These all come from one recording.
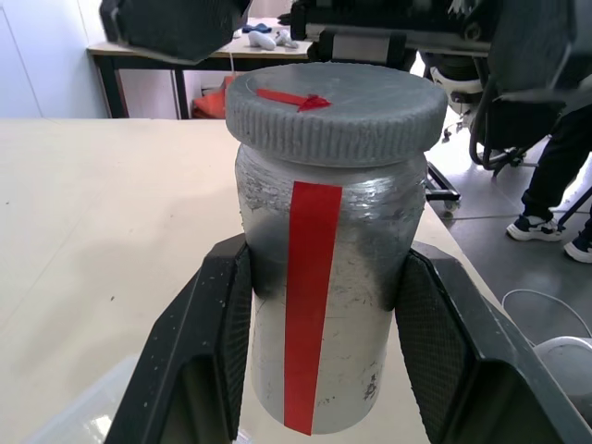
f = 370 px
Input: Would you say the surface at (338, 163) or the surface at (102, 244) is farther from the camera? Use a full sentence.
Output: Between the surface at (102, 244) and the surface at (338, 163), the one that lies farther from the camera is the surface at (102, 244).
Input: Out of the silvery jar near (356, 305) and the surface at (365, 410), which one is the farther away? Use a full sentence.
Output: In this photo, of the silvery jar near (356, 305) and the surface at (365, 410), the more distant one is the surface at (365, 410).
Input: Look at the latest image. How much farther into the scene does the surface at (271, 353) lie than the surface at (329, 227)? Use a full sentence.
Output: Relative to the camera, the surface at (271, 353) is deeper than the surface at (329, 227) by 0.024 m.
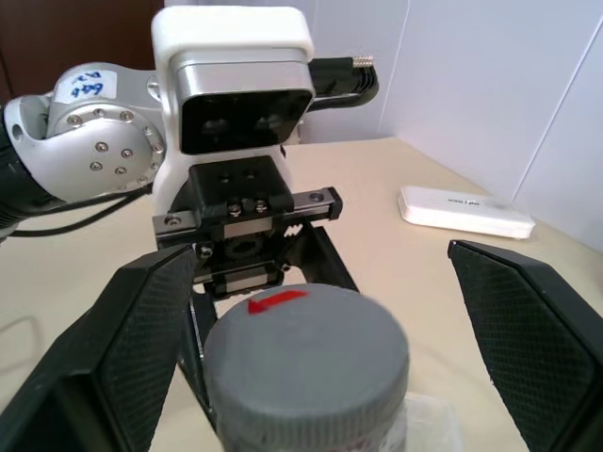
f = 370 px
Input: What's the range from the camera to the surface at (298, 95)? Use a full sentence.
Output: The range from the camera to the surface at (298, 95) is 0.112 m.
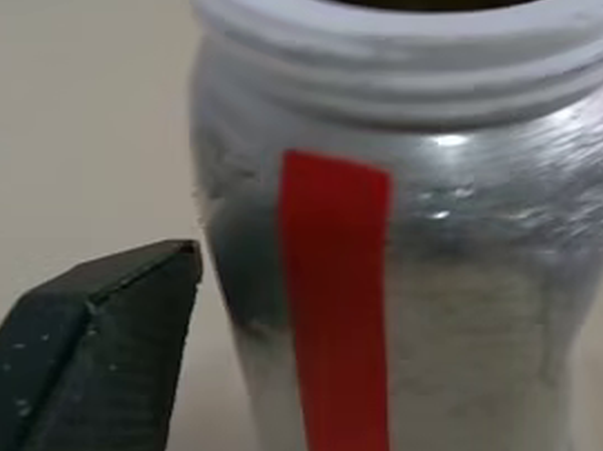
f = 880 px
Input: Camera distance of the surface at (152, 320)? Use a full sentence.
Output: The camera is separated from the surface at (152, 320) by 0.089 m.
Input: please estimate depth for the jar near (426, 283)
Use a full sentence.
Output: From the lens, the jar near (426, 283) is about 0.077 m away.
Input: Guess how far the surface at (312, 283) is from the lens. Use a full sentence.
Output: The distance from the camera to the surface at (312, 283) is 0.082 m.
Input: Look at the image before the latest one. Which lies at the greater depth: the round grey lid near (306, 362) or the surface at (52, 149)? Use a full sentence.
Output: Comparing the round grey lid near (306, 362) with the surface at (52, 149), the object at greater depth is the surface at (52, 149).
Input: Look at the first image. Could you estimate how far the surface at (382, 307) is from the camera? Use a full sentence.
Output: The depth of the surface at (382, 307) is 0.087 m.
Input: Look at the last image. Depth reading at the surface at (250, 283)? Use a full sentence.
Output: The estimated depth of the surface at (250, 283) from the camera is 0.089 m.
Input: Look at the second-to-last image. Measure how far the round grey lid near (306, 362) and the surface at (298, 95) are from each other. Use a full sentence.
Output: The distance separating the round grey lid near (306, 362) and the surface at (298, 95) is roughly 0.076 m.
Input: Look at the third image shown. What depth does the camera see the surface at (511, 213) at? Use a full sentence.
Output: From the lens, the surface at (511, 213) is about 0.073 m away.
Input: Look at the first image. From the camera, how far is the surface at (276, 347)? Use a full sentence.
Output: The depth at the surface at (276, 347) is 0.093 m.
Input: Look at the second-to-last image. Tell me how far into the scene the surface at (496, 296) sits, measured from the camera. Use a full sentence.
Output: The distance from the camera to the surface at (496, 296) is 0.081 m.
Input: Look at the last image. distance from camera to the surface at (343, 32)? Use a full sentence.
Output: The estimated depth of the surface at (343, 32) from the camera is 0.070 m.
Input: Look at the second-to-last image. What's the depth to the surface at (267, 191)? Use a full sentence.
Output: From the lens, the surface at (267, 191) is about 0.146 m away.
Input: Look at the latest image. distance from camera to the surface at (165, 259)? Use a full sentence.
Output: The distance from the camera to the surface at (165, 259) is 0.095 m.
